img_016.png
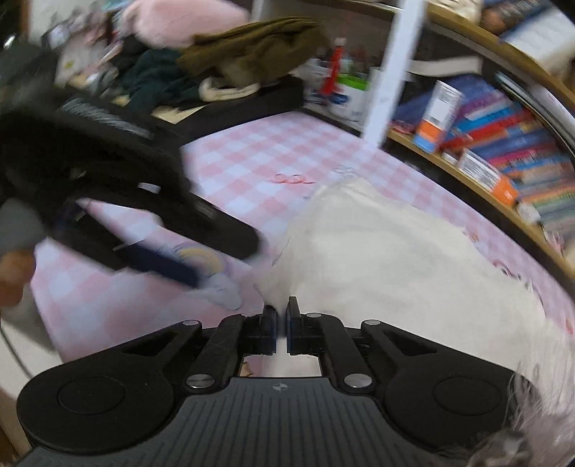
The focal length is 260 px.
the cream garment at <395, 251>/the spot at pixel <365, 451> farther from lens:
cream garment at <395, 251>
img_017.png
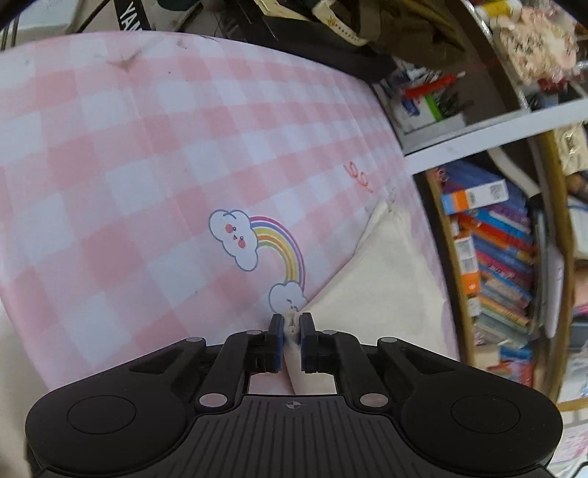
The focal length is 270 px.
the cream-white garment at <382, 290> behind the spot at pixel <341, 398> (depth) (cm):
19.9
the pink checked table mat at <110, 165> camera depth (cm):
11.3
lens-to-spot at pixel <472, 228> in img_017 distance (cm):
54.4
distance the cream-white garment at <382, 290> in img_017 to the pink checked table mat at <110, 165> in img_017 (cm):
24.8
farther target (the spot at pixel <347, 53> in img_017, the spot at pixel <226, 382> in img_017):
spot at pixel <347, 53> in img_017
